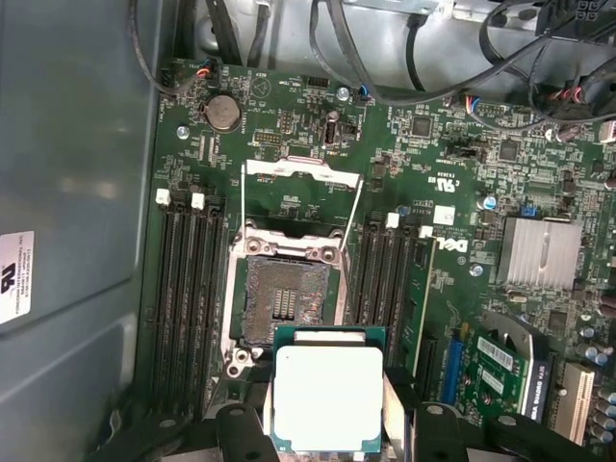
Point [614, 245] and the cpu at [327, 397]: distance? 0.233 m.
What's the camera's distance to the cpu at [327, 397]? 0.146 m.
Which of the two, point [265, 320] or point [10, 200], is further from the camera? Point [265, 320].
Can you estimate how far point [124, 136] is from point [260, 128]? 0.079 m.
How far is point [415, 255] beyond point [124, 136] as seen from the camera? 0.037 m.
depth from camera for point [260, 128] 0.239 m.
